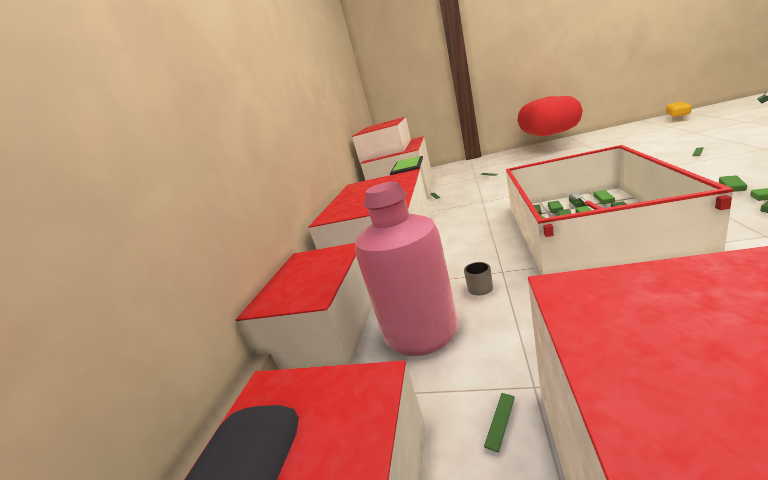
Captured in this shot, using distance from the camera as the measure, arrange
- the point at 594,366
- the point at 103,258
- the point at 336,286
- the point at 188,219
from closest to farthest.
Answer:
the point at 594,366, the point at 103,258, the point at 188,219, the point at 336,286

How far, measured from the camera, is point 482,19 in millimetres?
2917

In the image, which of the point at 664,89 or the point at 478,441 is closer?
the point at 478,441

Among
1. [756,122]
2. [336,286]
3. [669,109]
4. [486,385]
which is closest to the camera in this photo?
[486,385]

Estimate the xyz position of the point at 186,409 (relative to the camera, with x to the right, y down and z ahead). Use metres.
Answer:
(-0.531, 0.456, 0.910)

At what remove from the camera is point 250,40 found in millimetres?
1515

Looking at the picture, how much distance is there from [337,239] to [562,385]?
1236mm

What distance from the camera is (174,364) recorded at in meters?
0.898

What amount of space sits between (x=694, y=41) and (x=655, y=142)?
113.7cm

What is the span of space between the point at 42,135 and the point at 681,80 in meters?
4.049

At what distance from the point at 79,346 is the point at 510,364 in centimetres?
105.2

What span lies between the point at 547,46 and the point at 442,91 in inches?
37.08

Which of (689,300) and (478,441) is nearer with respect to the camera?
(689,300)

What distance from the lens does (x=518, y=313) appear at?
3.866 feet

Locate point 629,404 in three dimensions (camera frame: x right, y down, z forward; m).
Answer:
(0.313, 0.210, 0.432)

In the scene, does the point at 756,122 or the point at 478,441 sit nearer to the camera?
the point at 478,441

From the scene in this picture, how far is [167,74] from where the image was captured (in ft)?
3.397

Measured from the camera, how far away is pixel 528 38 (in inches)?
114.95

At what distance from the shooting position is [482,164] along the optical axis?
3097 mm

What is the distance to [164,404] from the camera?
853 millimetres

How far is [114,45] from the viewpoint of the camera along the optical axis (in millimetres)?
884

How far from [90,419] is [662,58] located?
408.2 centimetres

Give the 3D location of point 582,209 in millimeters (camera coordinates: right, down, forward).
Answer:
(973, -150, 1658)
